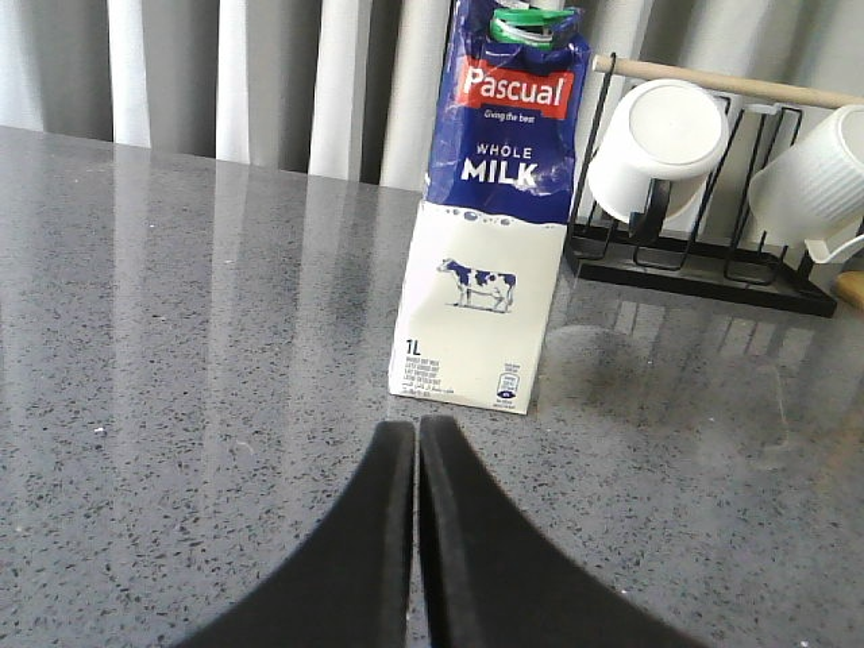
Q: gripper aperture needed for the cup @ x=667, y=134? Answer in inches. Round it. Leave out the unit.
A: 3
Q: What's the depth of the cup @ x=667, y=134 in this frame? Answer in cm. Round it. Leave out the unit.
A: 50
